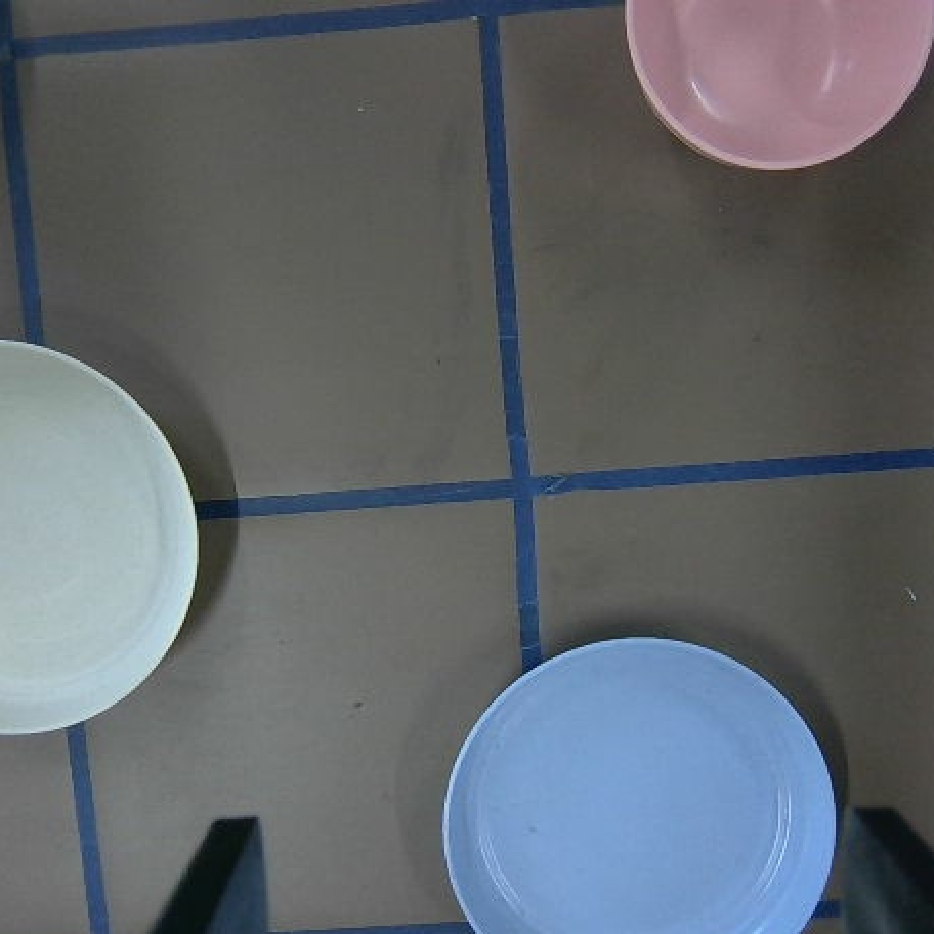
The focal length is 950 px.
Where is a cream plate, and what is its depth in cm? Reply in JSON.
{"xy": [5, 533], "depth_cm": 49.9}
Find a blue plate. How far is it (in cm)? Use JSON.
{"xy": [642, 808], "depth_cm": 51.0}
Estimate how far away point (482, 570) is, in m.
0.501
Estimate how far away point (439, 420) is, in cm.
49.3
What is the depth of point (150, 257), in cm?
48.8
